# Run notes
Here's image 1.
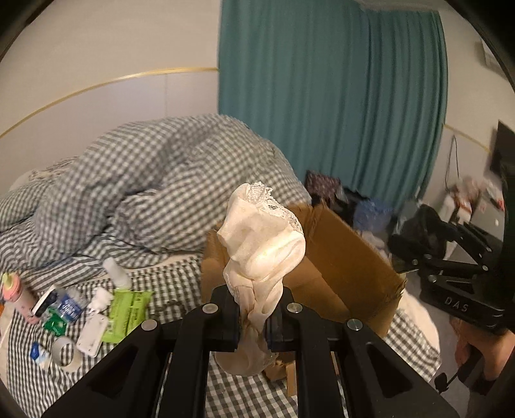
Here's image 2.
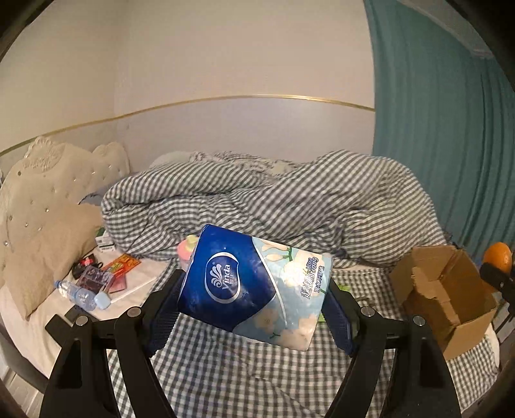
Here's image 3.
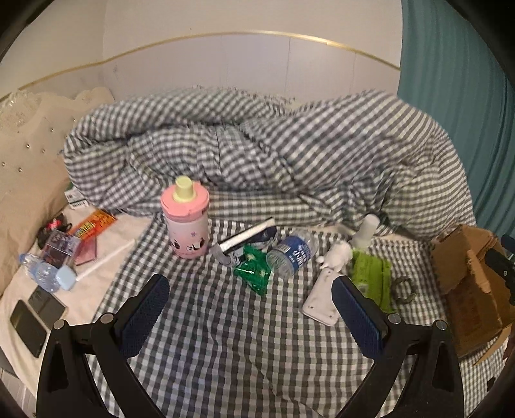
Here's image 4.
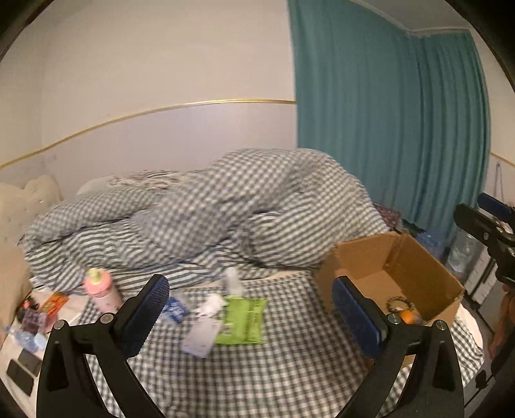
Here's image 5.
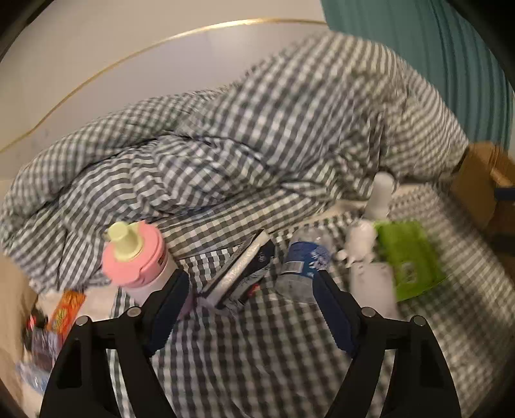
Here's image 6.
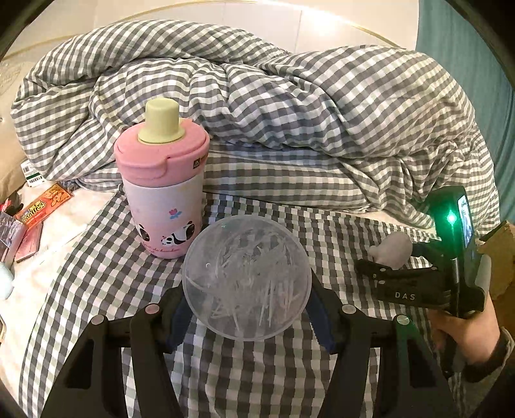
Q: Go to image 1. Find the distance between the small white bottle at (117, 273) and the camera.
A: ~36.5 centimeters
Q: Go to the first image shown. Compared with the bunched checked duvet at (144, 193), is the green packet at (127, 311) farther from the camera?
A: nope
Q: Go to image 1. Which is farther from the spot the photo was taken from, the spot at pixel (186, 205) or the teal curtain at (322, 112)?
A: the teal curtain at (322, 112)
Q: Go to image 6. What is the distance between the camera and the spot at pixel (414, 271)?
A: ~14.9 centimeters
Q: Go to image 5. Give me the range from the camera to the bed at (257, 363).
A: ~18.6 centimeters
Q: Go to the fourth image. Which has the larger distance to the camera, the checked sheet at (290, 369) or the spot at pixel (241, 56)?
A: the spot at pixel (241, 56)
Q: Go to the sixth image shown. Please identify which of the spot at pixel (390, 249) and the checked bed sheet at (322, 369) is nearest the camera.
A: the checked bed sheet at (322, 369)
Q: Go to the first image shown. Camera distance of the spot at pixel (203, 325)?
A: ~6.9 centimeters
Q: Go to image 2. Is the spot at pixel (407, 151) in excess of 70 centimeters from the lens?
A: yep
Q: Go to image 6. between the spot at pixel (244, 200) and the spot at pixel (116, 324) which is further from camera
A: the spot at pixel (244, 200)
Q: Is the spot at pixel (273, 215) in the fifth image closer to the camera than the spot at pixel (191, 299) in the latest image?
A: nope
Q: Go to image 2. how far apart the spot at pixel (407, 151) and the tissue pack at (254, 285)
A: ~177.6 centimeters
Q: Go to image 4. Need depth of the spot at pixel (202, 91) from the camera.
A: ~105.0 centimeters
